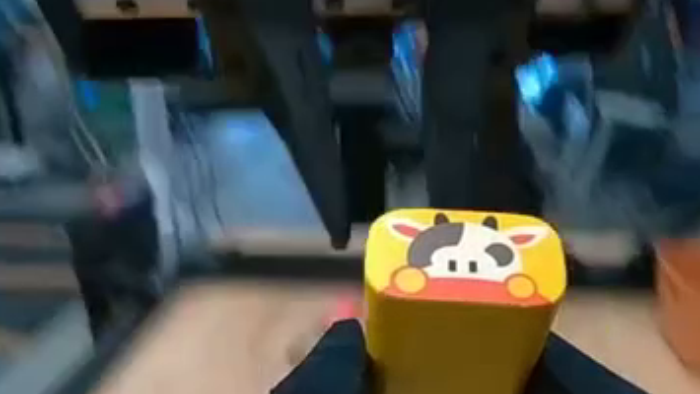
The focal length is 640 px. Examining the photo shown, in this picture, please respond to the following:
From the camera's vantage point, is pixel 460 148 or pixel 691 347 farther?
pixel 691 347

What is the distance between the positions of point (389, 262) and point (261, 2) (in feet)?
0.389

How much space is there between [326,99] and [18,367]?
234.7 cm

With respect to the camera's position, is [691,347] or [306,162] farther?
[691,347]

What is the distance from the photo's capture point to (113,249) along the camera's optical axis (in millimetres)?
2500

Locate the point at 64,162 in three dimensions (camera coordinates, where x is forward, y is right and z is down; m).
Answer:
(4.369, -1.882, -0.219)

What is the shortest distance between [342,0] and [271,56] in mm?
38

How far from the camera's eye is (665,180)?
8.010 ft

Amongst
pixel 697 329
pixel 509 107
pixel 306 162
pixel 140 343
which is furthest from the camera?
pixel 140 343

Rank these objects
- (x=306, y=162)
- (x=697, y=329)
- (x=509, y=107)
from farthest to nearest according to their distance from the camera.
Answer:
1. (x=697, y=329)
2. (x=509, y=107)
3. (x=306, y=162)

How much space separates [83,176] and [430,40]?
4542mm

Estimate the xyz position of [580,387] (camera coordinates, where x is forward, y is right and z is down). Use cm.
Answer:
(7.8, 2.9, 2.4)

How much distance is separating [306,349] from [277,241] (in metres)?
0.292

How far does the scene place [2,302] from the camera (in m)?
2.652

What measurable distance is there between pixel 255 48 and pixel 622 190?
2494 mm

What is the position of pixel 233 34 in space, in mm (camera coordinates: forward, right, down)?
(189, -33, -46)

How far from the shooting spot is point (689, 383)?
53.1 centimetres

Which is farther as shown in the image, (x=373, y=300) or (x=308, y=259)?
(x=308, y=259)

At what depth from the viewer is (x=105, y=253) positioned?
2.468 metres

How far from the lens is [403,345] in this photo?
0.274 feet

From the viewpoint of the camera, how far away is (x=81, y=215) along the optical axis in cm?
246.2

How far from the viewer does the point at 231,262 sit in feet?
2.563

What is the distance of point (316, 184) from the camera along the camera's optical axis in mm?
166
